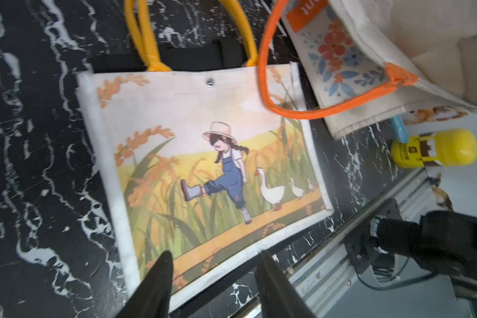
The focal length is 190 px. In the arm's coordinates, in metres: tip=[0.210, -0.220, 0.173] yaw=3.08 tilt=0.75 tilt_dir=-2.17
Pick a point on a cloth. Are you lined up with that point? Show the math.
Cloth: at (229, 182)
Where the gripper would land if lowered vertically: (166, 219)
Error right in the picture ~ 0.083 m
Error up in the picture ~ 0.040 m
Picture right, in the arm's axes = (cos(yaw), sin(yaw)) = (cos(3.08), sin(3.08)) = (-0.998, 0.062)
Picture up, in the arm's axes = (-sin(yaw), cos(yaw)) = (-0.062, -0.998)
Move = error right * picture right + error up * picture up = 0.083 * (-0.998, 0.062) + 0.040 * (-0.062, -0.998) = (-0.085, -0.035) m
Target = tip + move = (0.210, -0.220) + (-0.085, -0.035) = (0.125, -0.255) m
Length of the move = sqrt((-0.085)**2 + (-0.035)**2) = 0.092 m
Lined up (within 0.02 m)? 0.092 >= 0.02, so no
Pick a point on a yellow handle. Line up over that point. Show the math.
Yellow handle: at (143, 36)
Where the gripper would land if lowered vertically: (166, 219)
Error right in the picture ~ -0.036 m
Error up in the picture ~ 0.196 m
Picture right, in the arm's axes = (cos(yaw), sin(yaw)) = (cos(3.08), sin(3.08)) = (-0.998, 0.062)
Picture up, in the arm's axes = (-sin(yaw), cos(yaw)) = (-0.062, -0.998)
Move = error right * picture right + error up * picture up = -0.036 * (-0.998, 0.062) + 0.196 * (-0.062, -0.998) = (0.024, -0.198) m
Target = tip + move = (0.210, -0.220) + (0.024, -0.198) = (0.234, -0.418) m
Length of the move = sqrt(0.024**2 + (-0.198)**2) = 0.199 m
Already lined up (within 0.02 m)? 0.199 >= 0.02, so no
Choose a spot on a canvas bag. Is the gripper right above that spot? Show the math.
Canvas bag: at (150, 113)
Where the gripper would land if lowered vertically: (166, 219)
Error right in the picture ~ -0.023 m
Error up in the picture ~ 0.114 m
Picture right, in the arm's axes = (cos(yaw), sin(yaw)) = (cos(3.08), sin(3.08)) = (-0.998, 0.062)
Picture up, in the arm's axes = (-sin(yaw), cos(yaw)) = (-0.062, -0.998)
Move = error right * picture right + error up * picture up = -0.023 * (-0.998, 0.062) + 0.114 * (-0.062, -0.998) = (0.016, -0.115) m
Target = tip + move = (0.210, -0.220) + (0.016, -0.115) = (0.226, -0.335) m
Length of the move = sqrt(0.016**2 + (-0.115)**2) = 0.116 m
Lined up (within 0.02 m)? 0.116 >= 0.02, so no
